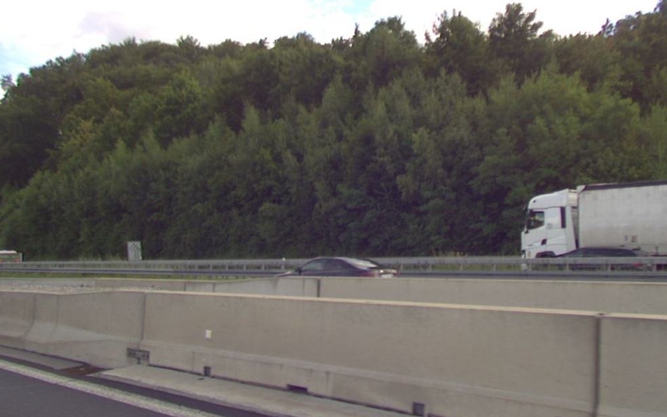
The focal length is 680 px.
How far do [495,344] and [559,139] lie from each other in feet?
128

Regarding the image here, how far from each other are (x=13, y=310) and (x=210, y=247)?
5356 cm

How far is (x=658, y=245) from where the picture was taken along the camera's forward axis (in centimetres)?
2669

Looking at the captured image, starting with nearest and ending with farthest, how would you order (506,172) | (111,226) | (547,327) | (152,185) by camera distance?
(547,327) < (506,172) < (152,185) < (111,226)

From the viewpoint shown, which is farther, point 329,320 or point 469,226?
point 469,226

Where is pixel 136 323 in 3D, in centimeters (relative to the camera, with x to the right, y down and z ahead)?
(-258, 145, 886)

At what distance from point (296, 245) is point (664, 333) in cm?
5277

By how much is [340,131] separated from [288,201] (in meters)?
7.22

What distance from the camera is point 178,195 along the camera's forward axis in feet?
229

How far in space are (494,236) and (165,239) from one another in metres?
38.9

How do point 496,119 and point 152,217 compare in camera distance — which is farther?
point 152,217

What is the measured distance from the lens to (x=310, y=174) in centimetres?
5551

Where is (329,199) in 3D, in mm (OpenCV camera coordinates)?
(-266, -673, 53410)

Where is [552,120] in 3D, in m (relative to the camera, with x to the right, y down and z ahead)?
(14.09, -5.48, 44.17)

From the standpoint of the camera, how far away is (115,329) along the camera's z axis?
916cm

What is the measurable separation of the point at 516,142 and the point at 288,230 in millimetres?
20742

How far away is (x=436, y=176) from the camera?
46711 mm

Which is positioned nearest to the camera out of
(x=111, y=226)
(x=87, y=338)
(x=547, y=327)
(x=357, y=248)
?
(x=547, y=327)

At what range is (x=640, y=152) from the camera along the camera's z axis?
40224 millimetres

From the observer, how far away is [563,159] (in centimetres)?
4169

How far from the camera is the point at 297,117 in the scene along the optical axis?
61859 millimetres

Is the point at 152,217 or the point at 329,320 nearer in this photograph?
the point at 329,320

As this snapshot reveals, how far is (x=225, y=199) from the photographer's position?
63.7 m
